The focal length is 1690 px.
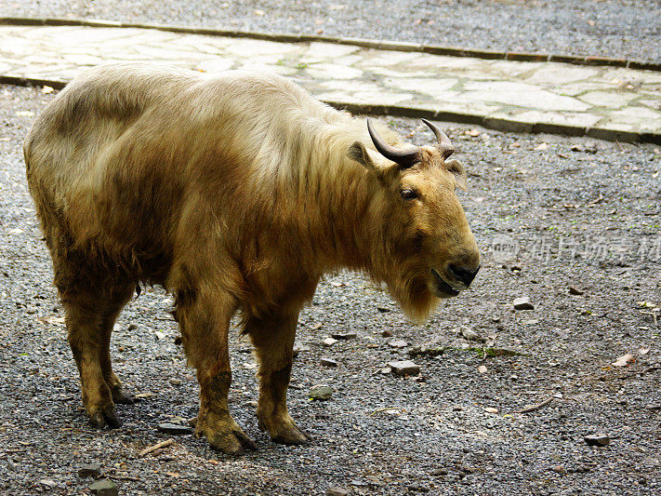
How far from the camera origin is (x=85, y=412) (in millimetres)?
9379

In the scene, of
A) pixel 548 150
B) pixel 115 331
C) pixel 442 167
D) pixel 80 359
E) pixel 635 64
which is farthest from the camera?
pixel 635 64

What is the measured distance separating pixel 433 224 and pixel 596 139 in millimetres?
10760

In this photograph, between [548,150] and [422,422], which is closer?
[422,422]

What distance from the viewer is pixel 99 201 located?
29.0 ft

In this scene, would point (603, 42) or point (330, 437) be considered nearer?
point (330, 437)

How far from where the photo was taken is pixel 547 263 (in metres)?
13.4

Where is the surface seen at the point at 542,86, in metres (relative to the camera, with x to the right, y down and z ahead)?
(2.61, -1.99, 20.74)

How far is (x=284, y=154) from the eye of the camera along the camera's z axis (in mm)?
8304

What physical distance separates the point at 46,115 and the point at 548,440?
3.26 meters

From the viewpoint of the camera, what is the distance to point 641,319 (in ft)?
38.4

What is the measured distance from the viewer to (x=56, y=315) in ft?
38.3

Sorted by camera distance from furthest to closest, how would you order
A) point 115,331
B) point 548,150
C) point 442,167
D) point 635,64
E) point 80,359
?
point 635,64
point 548,150
point 115,331
point 80,359
point 442,167

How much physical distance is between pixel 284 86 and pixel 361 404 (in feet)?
6.91

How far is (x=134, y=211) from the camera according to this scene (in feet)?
28.8

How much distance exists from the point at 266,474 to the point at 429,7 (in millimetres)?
20868

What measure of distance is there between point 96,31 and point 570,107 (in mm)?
8241

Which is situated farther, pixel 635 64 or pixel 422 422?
pixel 635 64

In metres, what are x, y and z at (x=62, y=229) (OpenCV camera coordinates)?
(-1.46, -0.10, 9.19)

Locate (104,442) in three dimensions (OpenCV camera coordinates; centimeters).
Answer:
(-117, 100, 872)

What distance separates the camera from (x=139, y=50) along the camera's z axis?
2229 centimetres

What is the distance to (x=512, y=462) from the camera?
8666mm

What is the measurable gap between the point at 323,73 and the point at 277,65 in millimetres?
764
